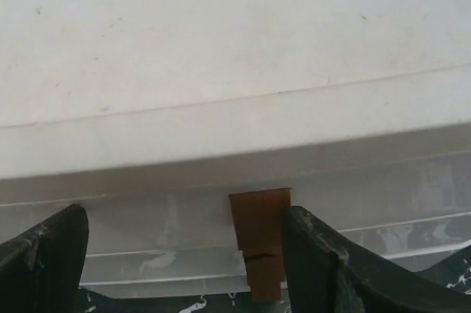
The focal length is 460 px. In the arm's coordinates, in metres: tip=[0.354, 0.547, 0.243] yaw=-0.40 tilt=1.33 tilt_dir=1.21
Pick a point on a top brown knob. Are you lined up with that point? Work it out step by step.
Top brown knob: at (261, 241)
Where the gripper would land if it went straight down: (181, 214)
Error right in the picture ≈ 0.026 m
Error up in the picture ≈ -0.004 m
Picture right, in the arm's axes = (cos(yaw), sin(yaw)) = (cos(-0.40), sin(-0.40)) = (0.921, -0.389)
Picture up, in the arm's axes = (-sin(yaw), cos(yaw)) = (0.389, 0.921)
Move = error right × picture right + error up × picture up = 0.026 × (0.921, -0.389) + (-0.004) × (0.389, 0.921) = (0.022, -0.014) m
Target = tip + move = (0.354, 0.547) + (0.022, -0.014) = (0.376, 0.533) m
Length of the move = √(0.022² + (-0.014)²) = 0.026 m
Lined up (within 0.02 m)? 0.026 ≥ 0.02, so no
